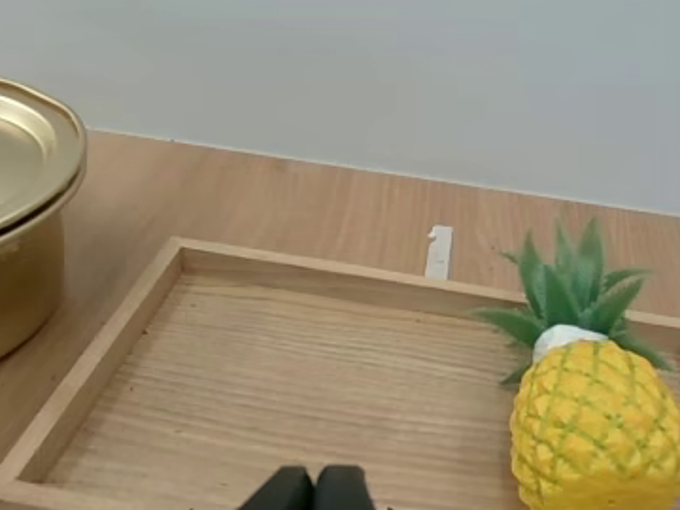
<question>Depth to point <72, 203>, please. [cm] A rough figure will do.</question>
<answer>43 centimetres.</answer>
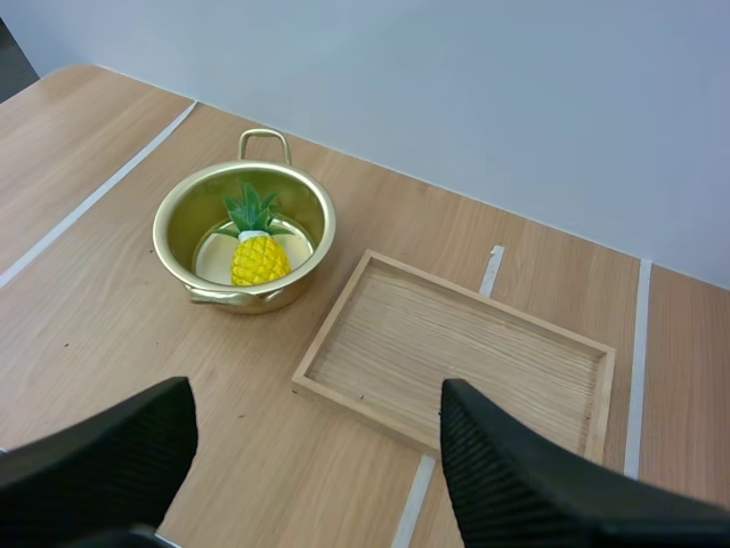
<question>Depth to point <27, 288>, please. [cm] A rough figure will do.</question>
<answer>43 centimetres.</answer>
